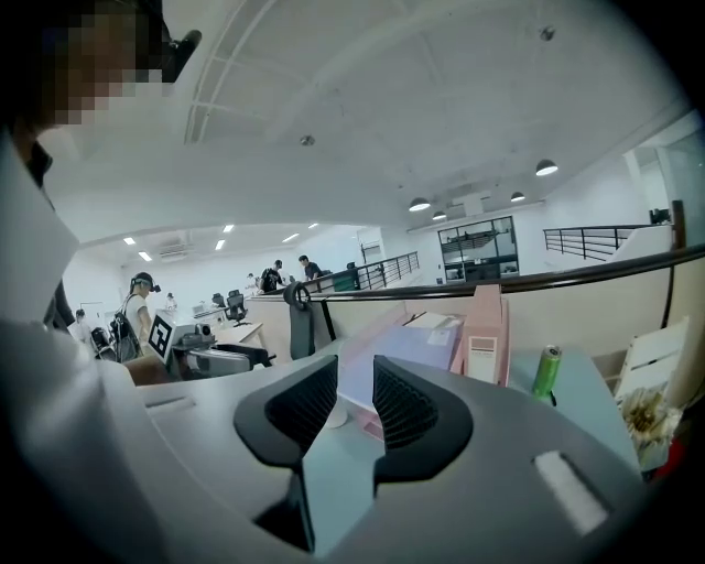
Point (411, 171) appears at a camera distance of 387.4 cm.
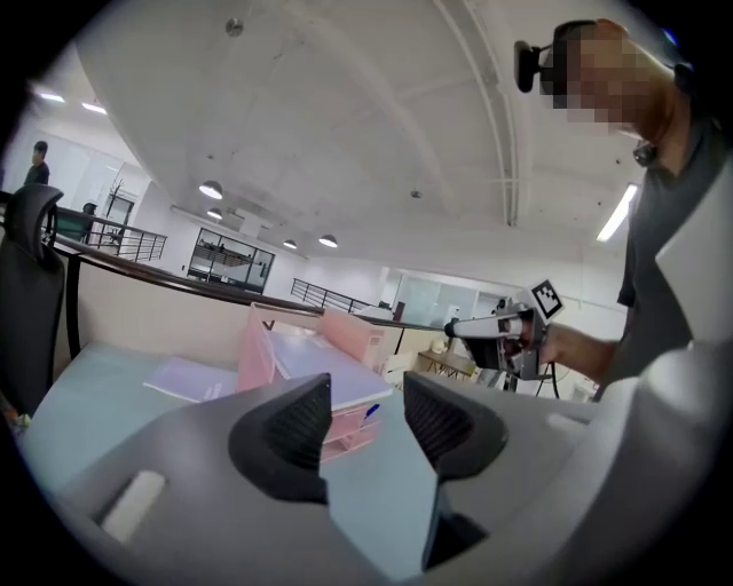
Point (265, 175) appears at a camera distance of 356.9 cm.
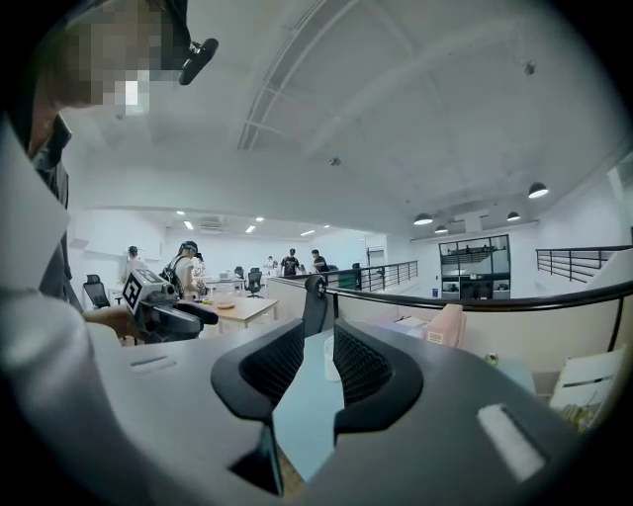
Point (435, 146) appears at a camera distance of 237.0 cm.
